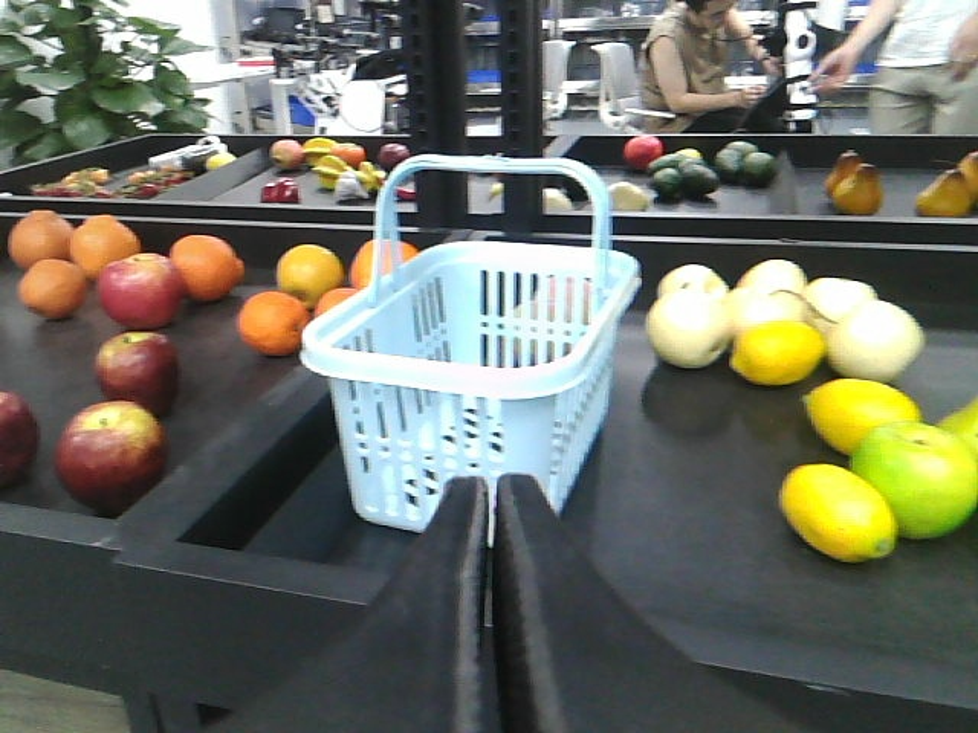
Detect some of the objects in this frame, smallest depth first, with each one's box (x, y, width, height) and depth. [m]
- yellow lemon: [779, 464, 118, 98]; 0.500 m
- green apple: [850, 421, 128, 118]; 0.504 m
- red apple: [55, 400, 113, 116]; 0.562 m
- yellow lemon: [802, 377, 119, 78]; 0.617 m
- red apple: [95, 331, 84, 86]; 0.709 m
- yellow lemon: [729, 321, 96, 65]; 0.728 m
- light blue plastic basket: [301, 154, 338, 377]; 0.750 m
- orange fruit: [237, 290, 73, 66]; 0.836 m
- red apple: [96, 252, 89, 78]; 0.929 m
- orange fruit: [277, 244, 68, 66]; 0.971 m
- orange fruit: [18, 258, 69, 61]; 0.980 m
- orange fruit: [170, 235, 74, 67]; 1.018 m
- orange fruit: [69, 214, 72, 65]; 1.119 m
- orange fruit: [8, 209, 67, 61]; 1.177 m
- brown pear: [915, 168, 57, 49]; 1.216 m
- brown pear: [831, 163, 52, 52]; 1.268 m
- red apple: [623, 134, 42, 37]; 1.678 m

